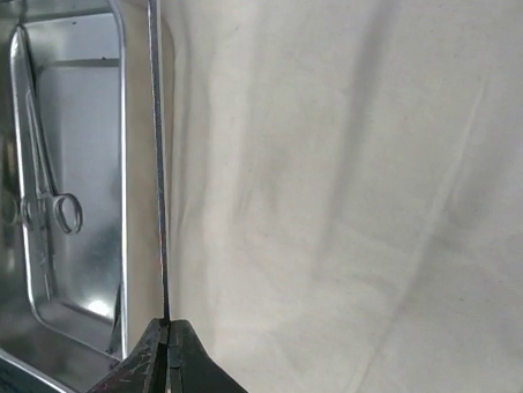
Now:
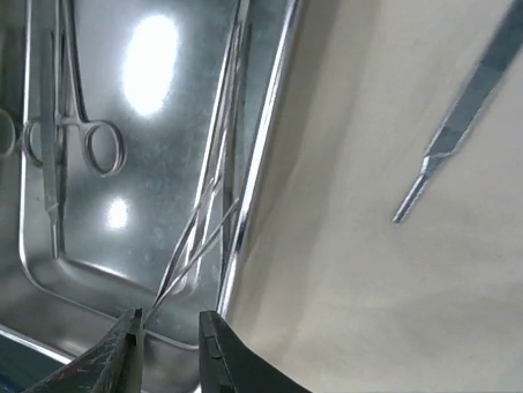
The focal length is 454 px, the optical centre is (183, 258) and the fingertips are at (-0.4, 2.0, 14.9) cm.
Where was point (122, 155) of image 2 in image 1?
[81, 218]
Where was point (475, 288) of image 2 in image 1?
[327, 309]
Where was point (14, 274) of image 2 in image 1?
[24, 314]
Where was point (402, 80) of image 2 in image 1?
[234, 144]
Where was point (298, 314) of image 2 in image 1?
[211, 339]
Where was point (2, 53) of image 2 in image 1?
[3, 151]
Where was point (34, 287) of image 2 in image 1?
[40, 324]
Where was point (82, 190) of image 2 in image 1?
[62, 246]
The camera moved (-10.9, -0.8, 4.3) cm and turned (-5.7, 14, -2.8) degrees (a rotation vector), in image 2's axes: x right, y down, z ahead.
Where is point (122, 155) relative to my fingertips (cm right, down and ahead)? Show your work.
In image 1: (81, 218)
Lens distortion: small
Without the rotation = (81, 218) rotated by (5.7, -14, 2.8) degrees = (-44, 157)
Disparity in x = -44 - 122 = -166 px
Pixels from centre = -44 - 183 = -227 px
Depth = (focal length * move right - pixels from centre * move ahead) / disparity = (454 * (-10.9) - (-227) * 4.3) / (-166) = (-4948.6 - (-976.1)) / (-166) = -3972.5 / (-166) = 23.9 cm
Right of the camera = (x - centre x) * depth / focal length = (122 - 183) * 23.9 / 454 = -3.2 cm
Down from the camera = (y - centre y) * depth / focal length = (155 - 258) * 23.9 / 454 = -5.4 cm
Offset = (right, down, depth) - fingertips = (-3.2, -5.4, 23.9) - (-0.4, 2.0, 14.9) = (-2.8, -7.4, 9.0) cm
Between the fingers? no
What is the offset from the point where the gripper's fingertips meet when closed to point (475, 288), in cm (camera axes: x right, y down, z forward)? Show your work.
In image 1: (327, 309)
Lens distortion: small
Without the rotation = (327, 309) rotated by (5.7, -14, 2.8) degrees = (210, 266)
Disparity in x = 210 - 475 = -265 px
Pixels from centre = 210 - 183 = 27 px
Depth = (focal length * move right - pixels from centre * move ahead) / disparity = (454 * (-10.9) - 27 * 4.3) / (-265) = (-4948.6 - 116.1) / (-265) = -5064.7 / (-265) = 19.1 cm
Right of the camera = (x - centre x) * depth / focal length = (475 - 183) * 19.1 / 454 = 12.3 cm
Down from the camera = (y - centre y) * depth / focal length = (288 - 258) * 19.1 / 454 = 1.3 cm
Offset = (right, down, depth) - fingertips = (12.3, 1.3, 19.1) - (-0.4, 2.0, 14.9) = (12.7, -0.7, 4.2) cm
Between the fingers? no
